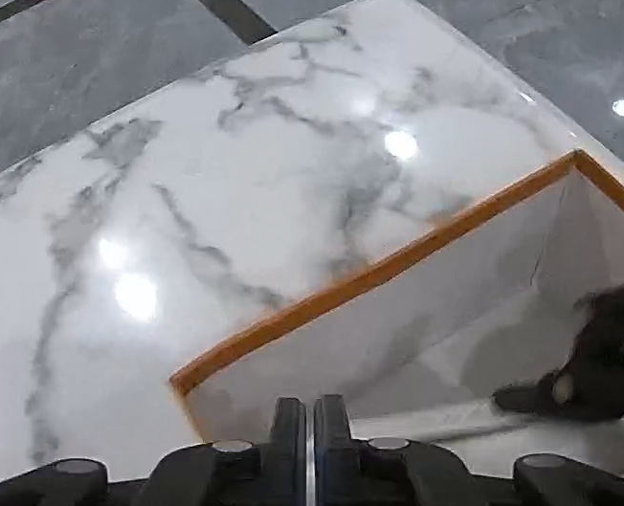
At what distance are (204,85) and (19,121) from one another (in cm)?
72.3

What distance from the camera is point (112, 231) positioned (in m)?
0.42

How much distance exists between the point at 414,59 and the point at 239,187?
0.546ft

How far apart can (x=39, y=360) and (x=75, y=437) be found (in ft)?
0.17

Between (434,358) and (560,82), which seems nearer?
(434,358)

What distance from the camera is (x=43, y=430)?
349 mm

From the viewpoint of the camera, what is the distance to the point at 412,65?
49.6 centimetres

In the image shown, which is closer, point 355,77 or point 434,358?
point 434,358

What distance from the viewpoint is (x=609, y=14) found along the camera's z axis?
3.849ft

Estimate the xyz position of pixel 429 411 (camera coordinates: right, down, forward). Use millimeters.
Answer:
(56, 76, 333)

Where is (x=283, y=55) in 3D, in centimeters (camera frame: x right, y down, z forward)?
(-2.1, -14.4, 50.8)

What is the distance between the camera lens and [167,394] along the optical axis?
359 mm

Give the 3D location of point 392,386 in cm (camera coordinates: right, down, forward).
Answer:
(3.9, 6.4, 33.9)

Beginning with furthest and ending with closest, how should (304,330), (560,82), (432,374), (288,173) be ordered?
(560,82) > (288,173) > (432,374) > (304,330)

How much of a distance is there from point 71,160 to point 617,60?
0.96m

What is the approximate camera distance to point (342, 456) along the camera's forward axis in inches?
4.30

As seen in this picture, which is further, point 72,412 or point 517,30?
point 517,30

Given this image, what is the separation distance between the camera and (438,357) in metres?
0.34

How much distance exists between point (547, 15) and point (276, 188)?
93.6cm

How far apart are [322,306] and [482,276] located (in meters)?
0.09

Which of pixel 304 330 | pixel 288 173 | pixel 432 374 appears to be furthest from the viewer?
pixel 288 173

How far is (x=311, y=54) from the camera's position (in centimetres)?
50.9

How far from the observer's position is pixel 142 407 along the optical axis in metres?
0.36
